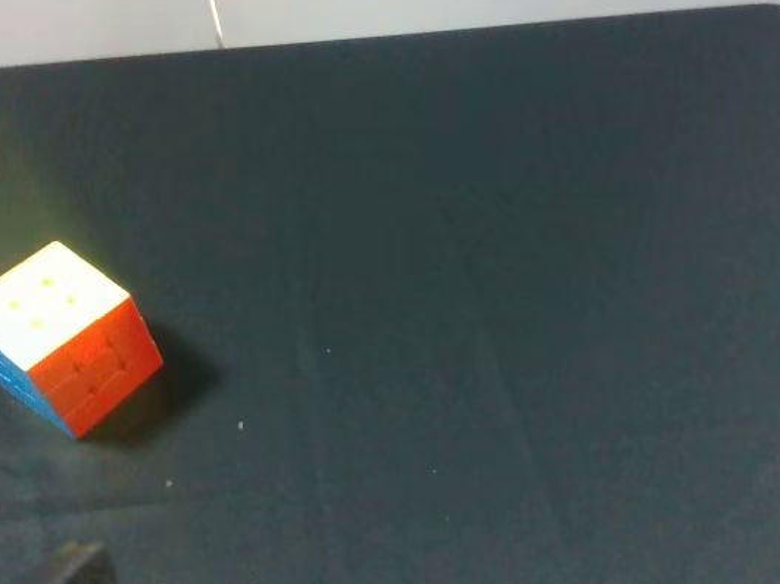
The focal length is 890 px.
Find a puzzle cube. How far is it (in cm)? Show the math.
Location: (58, 331)
Endpoints: (12, 270), (115, 406)
Apparent size = sqrt((115 - 12)^2 + (406 - 270)^2) = 171 px
Real size ≈ 7.9 cm
Distance from the camera = focal length * real size / apparent size = 890 * 7.9 / 171 = 41.1 cm
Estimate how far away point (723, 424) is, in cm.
43.5
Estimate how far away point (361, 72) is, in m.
0.63
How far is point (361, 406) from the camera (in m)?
0.44
